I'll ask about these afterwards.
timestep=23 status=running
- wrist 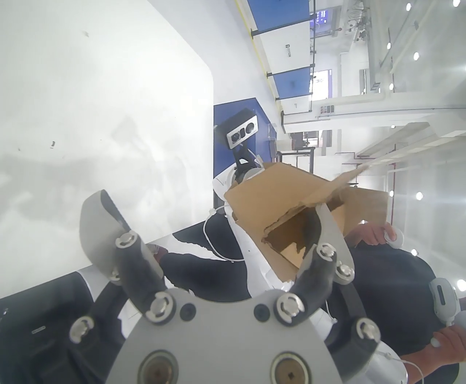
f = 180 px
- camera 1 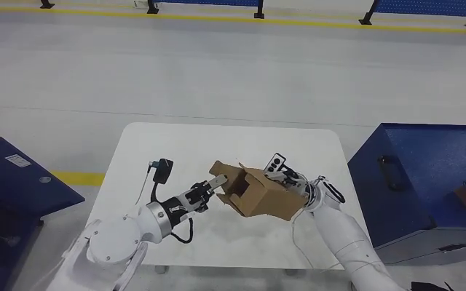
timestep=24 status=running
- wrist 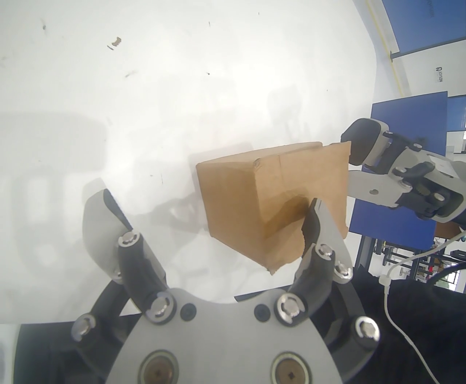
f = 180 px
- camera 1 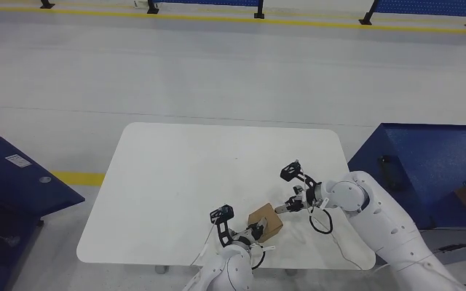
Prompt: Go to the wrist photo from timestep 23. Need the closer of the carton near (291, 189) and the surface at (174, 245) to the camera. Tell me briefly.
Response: Looks like the carton near (291, 189).

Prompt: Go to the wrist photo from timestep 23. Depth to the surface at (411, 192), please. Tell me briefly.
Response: 488.5 cm.

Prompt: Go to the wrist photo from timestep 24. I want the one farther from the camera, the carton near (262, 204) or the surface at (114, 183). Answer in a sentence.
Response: The surface at (114, 183) is deeper.

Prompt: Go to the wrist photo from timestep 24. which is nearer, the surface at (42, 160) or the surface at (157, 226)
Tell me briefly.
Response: Should be the surface at (42, 160).

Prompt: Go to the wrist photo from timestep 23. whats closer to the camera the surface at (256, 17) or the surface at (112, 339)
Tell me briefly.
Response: The surface at (112, 339), I think.

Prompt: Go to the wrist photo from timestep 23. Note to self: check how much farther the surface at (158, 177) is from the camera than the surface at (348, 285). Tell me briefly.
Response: Close to 37.6 cm.

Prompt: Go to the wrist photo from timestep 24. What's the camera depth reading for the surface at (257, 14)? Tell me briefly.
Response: Somewhere near 18.8 cm.

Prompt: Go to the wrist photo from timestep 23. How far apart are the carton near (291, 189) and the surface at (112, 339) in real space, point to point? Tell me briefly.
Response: About 15.1 cm apart.

